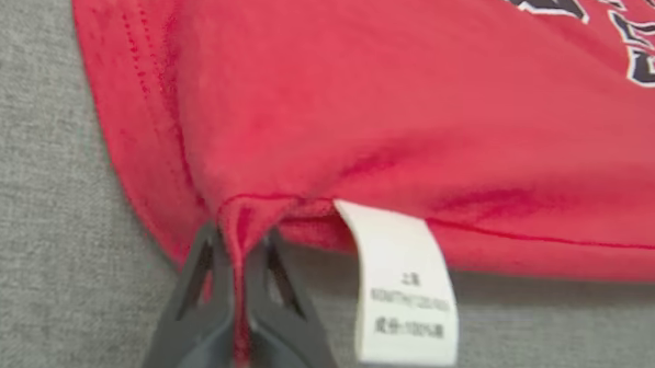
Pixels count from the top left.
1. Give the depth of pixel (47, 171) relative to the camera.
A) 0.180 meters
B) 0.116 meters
B
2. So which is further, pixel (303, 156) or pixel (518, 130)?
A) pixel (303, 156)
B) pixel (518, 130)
B
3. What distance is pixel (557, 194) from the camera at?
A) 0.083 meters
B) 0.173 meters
B
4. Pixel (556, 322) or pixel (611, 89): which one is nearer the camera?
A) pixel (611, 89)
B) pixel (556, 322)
B
